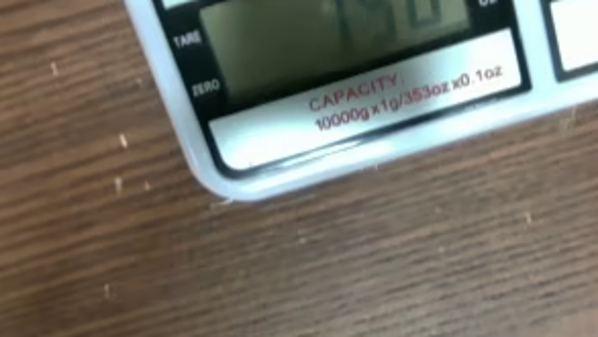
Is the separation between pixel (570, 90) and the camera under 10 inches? Yes.
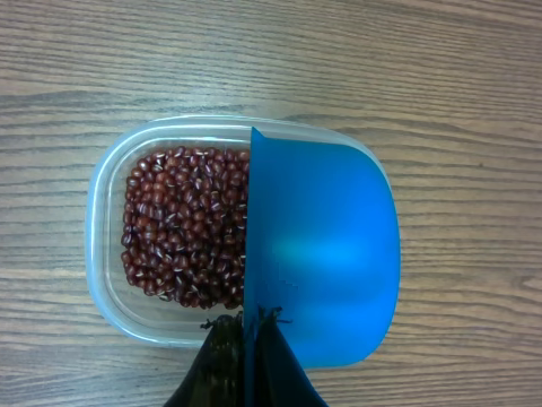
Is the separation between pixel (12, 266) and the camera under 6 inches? No.
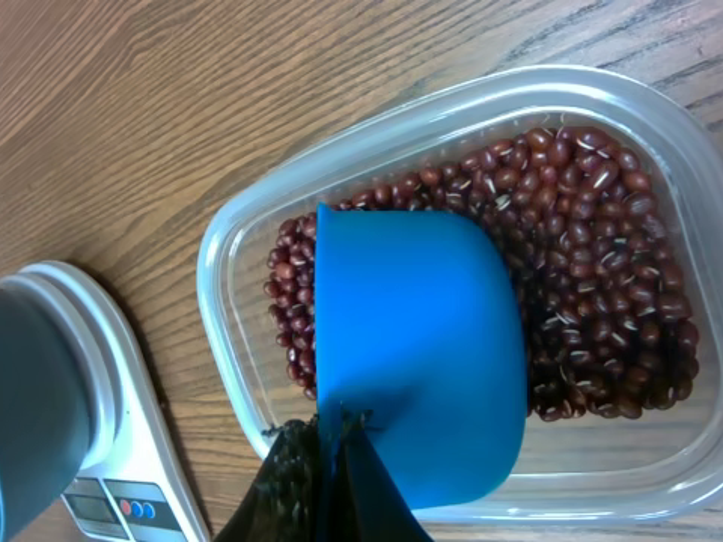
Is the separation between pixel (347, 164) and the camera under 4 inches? No.
